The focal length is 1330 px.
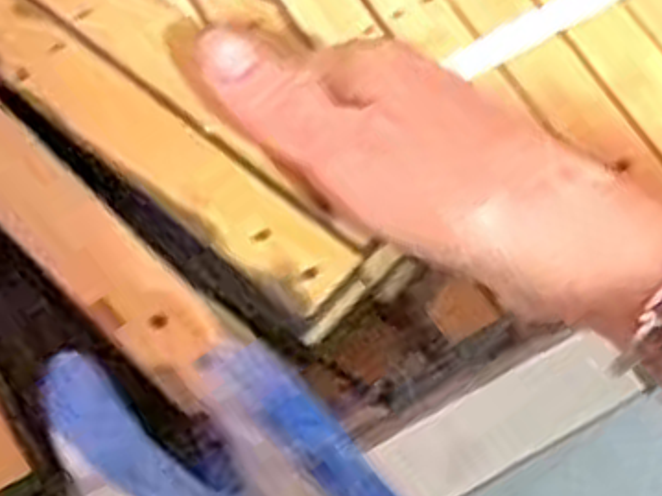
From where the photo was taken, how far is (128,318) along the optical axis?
1.299 ft

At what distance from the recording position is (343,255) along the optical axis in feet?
1.327

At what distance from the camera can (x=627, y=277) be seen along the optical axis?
1.167 ft

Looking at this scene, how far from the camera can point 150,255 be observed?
16.00 inches

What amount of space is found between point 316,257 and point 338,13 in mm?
153

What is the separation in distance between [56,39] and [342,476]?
0.196 metres

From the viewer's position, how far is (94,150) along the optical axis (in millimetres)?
421

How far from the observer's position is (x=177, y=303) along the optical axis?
0.398m

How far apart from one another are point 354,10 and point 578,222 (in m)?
0.195

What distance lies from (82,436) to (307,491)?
8.5 centimetres

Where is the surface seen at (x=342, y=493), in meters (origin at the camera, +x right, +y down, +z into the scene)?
(0.003, 0.059, 0.315)

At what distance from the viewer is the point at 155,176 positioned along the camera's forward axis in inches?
16.36

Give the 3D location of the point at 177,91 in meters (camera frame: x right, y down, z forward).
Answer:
(-0.049, -0.050, 0.429)

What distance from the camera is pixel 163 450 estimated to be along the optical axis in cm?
36.6

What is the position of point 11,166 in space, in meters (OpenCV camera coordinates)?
(-0.101, -0.026, 0.417)

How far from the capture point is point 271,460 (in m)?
0.317
